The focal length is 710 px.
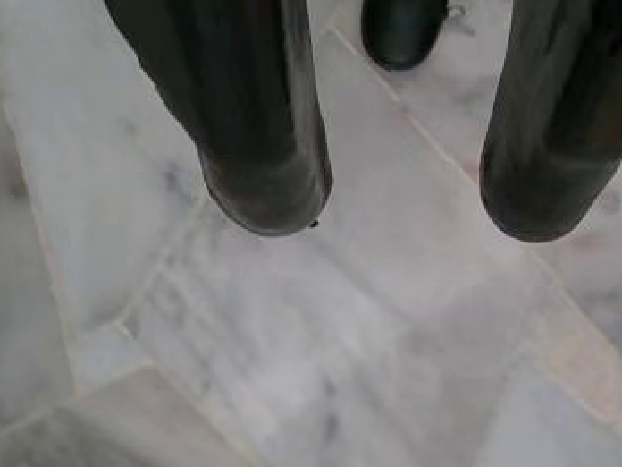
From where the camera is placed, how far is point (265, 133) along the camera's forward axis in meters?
0.074

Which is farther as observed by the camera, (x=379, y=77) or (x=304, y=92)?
(x=379, y=77)

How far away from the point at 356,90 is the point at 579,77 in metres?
0.575

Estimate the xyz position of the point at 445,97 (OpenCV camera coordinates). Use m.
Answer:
(0.121, -0.120, 0.622)

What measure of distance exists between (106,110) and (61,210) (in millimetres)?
98

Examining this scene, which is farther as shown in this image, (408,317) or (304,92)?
(408,317)

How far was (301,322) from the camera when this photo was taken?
2.121 feet

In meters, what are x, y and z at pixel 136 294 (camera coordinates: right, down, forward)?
(-0.155, 0.056, 0.654)

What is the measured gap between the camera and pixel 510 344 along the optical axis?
0.632 metres

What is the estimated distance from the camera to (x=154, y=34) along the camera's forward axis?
0.209 ft

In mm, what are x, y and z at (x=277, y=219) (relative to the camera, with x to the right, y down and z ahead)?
(-4, -2, 96)

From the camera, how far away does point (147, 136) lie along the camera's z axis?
64.8cm

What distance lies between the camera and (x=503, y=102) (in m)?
0.093

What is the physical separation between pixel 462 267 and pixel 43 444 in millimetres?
414

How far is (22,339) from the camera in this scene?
26.08 inches

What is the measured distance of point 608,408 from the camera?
24.72 inches

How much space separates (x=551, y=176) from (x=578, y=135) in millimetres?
10

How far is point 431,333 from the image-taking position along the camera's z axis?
2.091 ft

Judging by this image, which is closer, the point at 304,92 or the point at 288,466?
the point at 304,92

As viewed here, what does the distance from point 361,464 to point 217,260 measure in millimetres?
231

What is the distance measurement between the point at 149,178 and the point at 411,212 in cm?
23.7
